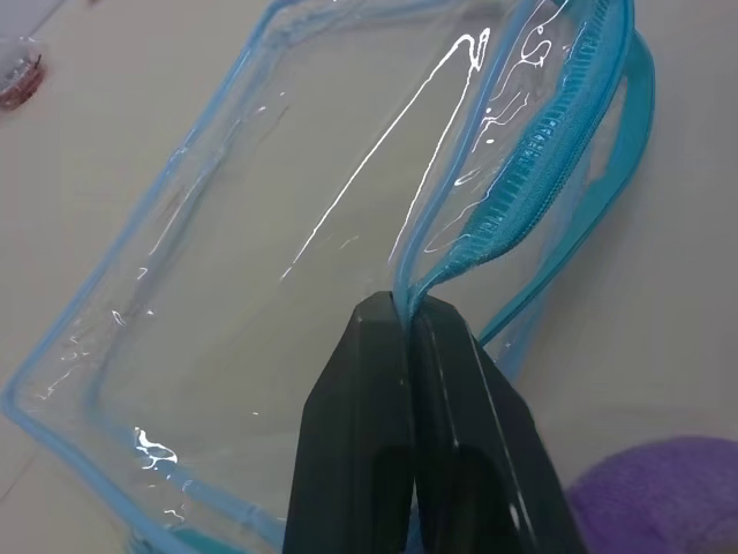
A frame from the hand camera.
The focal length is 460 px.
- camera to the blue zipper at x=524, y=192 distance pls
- about 9.0 cm
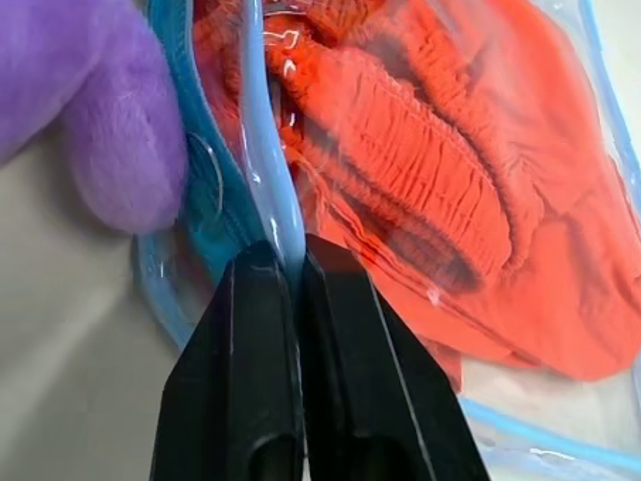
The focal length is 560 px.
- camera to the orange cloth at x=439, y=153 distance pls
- about 14.6 cm
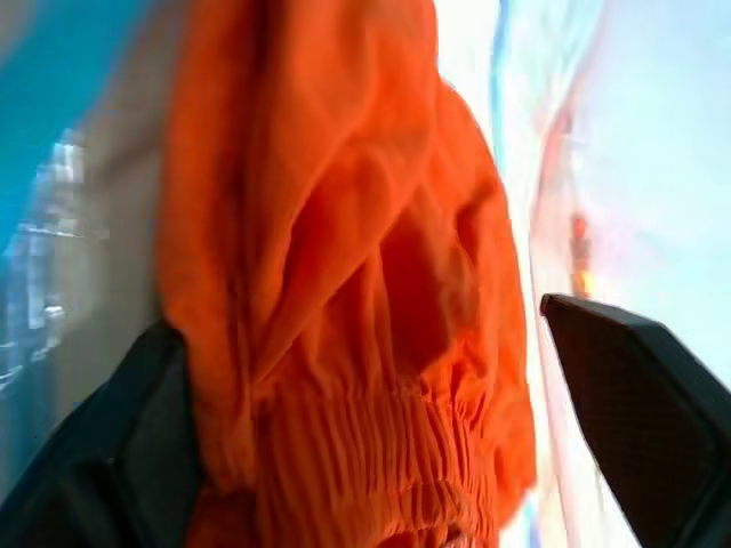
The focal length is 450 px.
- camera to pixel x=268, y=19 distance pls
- about 8.1 cm
